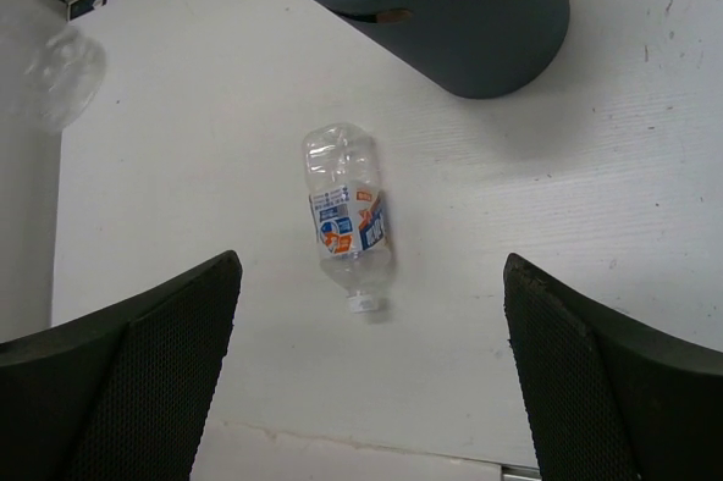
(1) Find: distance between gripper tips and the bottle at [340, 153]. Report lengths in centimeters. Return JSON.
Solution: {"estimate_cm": 38}
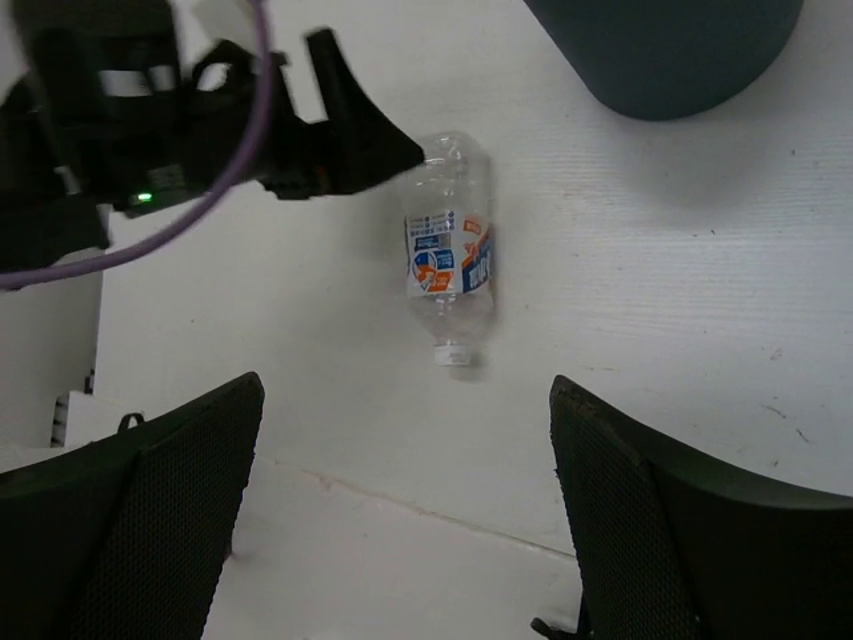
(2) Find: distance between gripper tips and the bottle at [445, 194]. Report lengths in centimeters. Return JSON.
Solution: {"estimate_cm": 32}
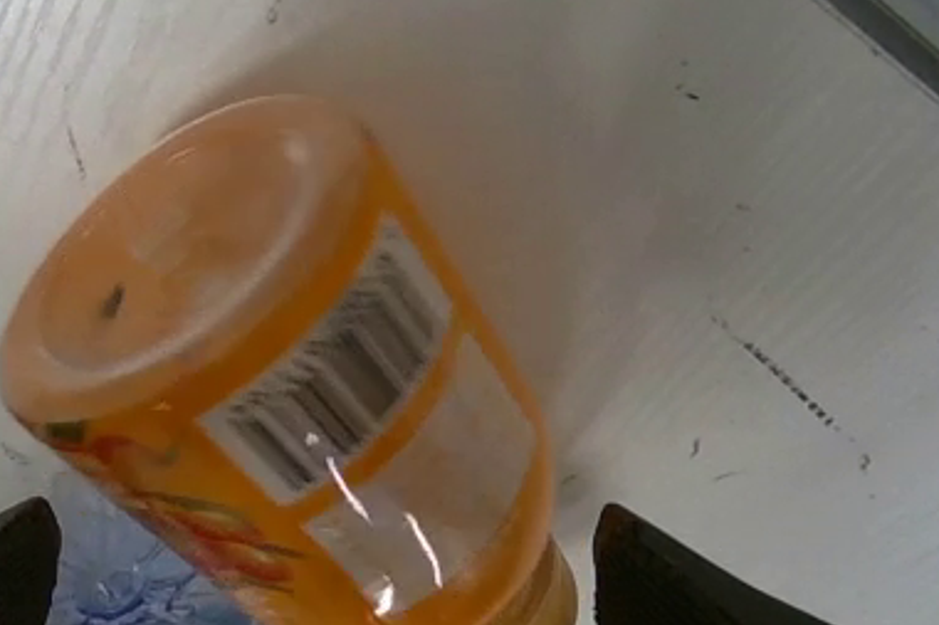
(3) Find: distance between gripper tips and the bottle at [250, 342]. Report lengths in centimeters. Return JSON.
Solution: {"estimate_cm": 4}
